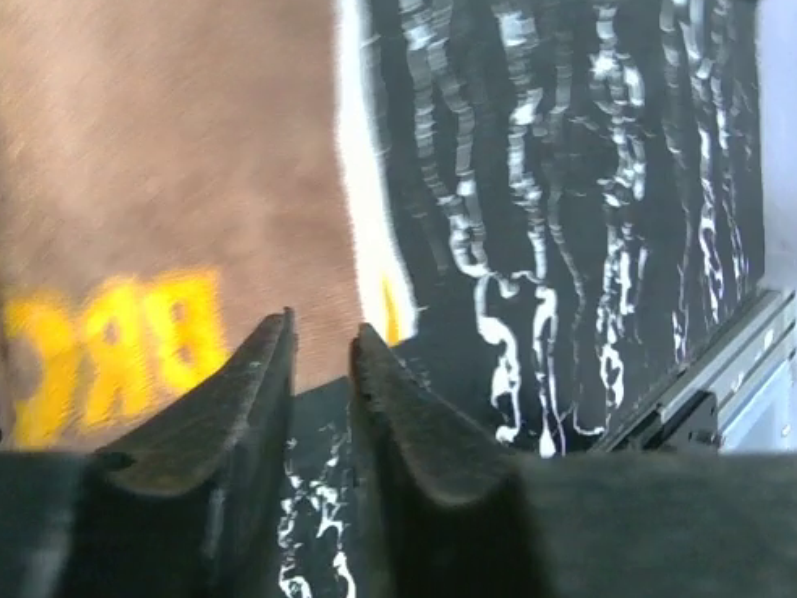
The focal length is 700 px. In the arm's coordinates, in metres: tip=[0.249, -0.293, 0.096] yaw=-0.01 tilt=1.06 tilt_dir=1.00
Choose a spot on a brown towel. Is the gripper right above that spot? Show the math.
Brown towel: at (161, 219)
Going straight down, the gripper lands at: (162, 311)
Error right in the image ≈ -0.001 m
Error up in the image ≈ 0.026 m
Image right, in the arm's axes = (cos(yaw), sin(yaw)) = (cos(-0.01), sin(-0.01)) = (1.000, -0.010)
Image up, in the arm's axes = (-sin(yaw), cos(yaw)) = (0.010, 1.000)
Move = error right * image right + error up * image up = -0.001 * (1.000, -0.010) + 0.026 * (0.010, 1.000) = (-0.001, 0.026) m
Goal = tip + move = (0.249, -0.293) + (-0.001, 0.026) = (0.248, -0.267) m
Length of the move = sqrt((-0.001)^2 + 0.026^2) = 0.026 m
Lined up (within 0.02 m)? 0.026 >= 0.02, so no
